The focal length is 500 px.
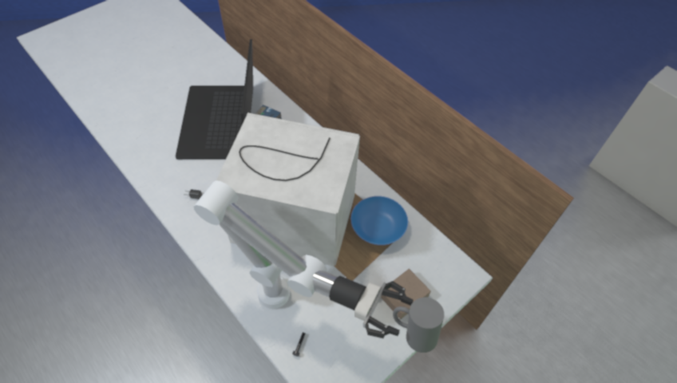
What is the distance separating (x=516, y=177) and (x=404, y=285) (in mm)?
501

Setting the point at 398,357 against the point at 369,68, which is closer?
the point at 398,357

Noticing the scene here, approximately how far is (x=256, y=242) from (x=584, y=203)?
86.21 inches

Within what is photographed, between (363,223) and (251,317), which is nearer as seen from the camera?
(251,317)

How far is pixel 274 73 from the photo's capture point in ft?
7.954

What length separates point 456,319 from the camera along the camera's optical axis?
7.507 feet

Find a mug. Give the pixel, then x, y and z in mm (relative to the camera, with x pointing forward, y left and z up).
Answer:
(422, 323), at (993, -168, -263)

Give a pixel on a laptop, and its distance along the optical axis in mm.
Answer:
(215,117), 1698 mm

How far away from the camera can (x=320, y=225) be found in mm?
1235

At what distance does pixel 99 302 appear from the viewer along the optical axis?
2.294m

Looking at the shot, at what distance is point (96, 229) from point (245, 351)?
3.340 ft

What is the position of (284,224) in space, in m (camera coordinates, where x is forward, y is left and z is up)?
(1.274, 0.138, -0.085)

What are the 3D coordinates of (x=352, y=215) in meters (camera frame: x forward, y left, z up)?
(1.452, -0.041, -0.071)

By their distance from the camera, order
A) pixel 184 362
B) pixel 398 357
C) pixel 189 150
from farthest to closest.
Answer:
pixel 184 362 > pixel 189 150 > pixel 398 357

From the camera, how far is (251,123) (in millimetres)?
1333

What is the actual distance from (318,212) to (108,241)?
1.702 meters

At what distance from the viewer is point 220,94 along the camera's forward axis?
176.1 cm

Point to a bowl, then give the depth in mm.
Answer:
(379, 220), 1486 mm

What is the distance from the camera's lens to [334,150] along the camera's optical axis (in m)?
1.286

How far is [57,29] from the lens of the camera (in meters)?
1.964
